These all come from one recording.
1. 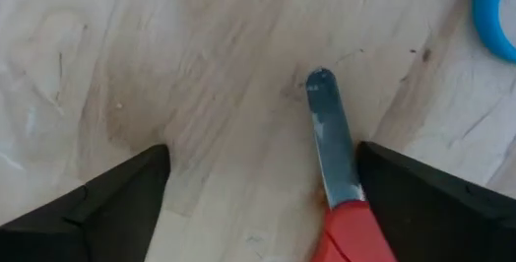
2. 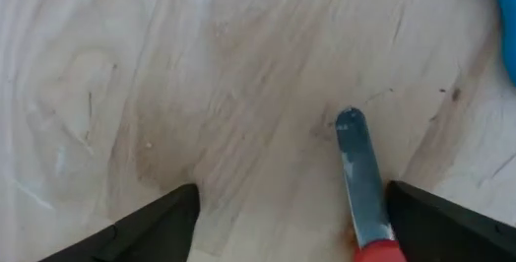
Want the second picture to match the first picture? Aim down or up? Down.
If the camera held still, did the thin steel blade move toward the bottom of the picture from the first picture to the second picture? Yes.
